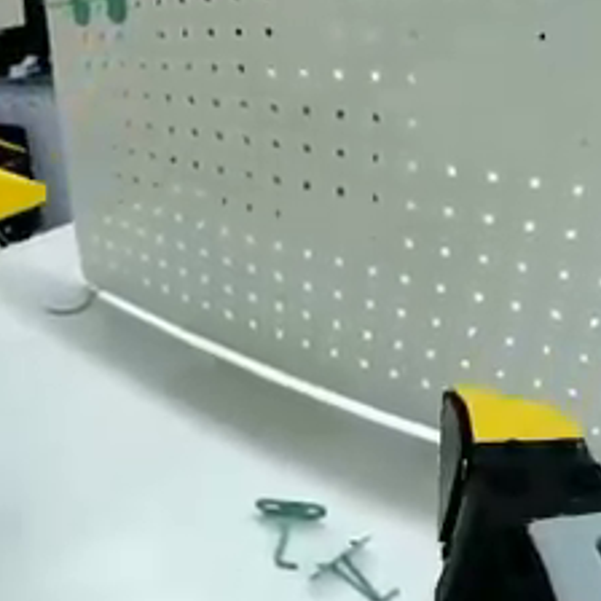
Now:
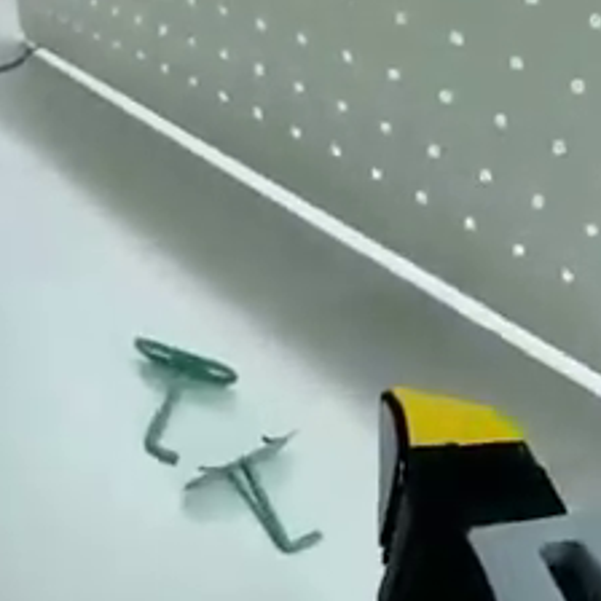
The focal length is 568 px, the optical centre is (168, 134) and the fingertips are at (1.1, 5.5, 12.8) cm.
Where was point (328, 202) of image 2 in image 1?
[367, 397]
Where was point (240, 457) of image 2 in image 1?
[338, 555]
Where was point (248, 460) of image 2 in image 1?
[345, 555]
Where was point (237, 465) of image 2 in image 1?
[338, 560]
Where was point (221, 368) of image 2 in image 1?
[314, 507]
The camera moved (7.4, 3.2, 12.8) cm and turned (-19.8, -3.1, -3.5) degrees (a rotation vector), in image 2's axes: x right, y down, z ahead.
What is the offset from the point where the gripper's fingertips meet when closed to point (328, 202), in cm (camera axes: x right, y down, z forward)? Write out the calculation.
In image 1: (367, 397)
Lens distortion: too large to triangulate
Depth ≈ 28.6 cm
Right of the camera ≈ 8.4 cm
Down from the camera ≈ 3.5 cm
Offset = (right, down, depth) − fingertips = (8.4, 3.5, 28.6) − (1.1, 5.5, 12.8) = (7.3, -2.0, 15.8) cm
Is that point where the fingertips would close? no
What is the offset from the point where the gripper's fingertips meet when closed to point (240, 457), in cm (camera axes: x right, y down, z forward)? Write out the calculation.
In image 1: (338, 555)
Lens distortion: too large to triangulate
Depth ≈ 17.6 cm
Right of the camera ≈ 2.5 cm
Down from the camera ≈ 11.4 cm
Offset = (right, down, depth) − fingertips = (2.5, 11.4, 17.6) − (1.1, 5.5, 12.8) = (1.4, 5.9, 4.8) cm
Is that point where the fingertips would close? no
